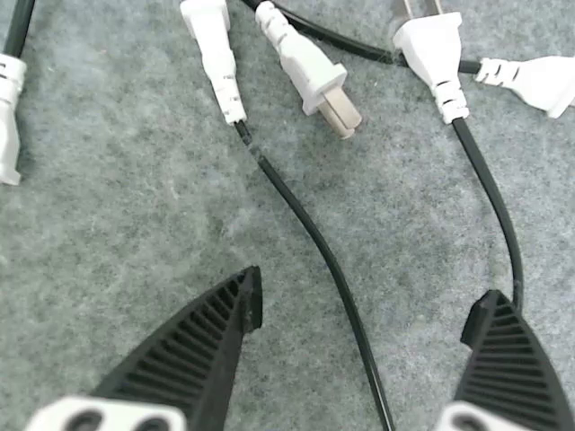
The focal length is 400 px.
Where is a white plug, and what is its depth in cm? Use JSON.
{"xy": [13, 67], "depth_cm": 12.5}
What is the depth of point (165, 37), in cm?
13.9
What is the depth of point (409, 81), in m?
0.155
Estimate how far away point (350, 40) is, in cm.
15.0
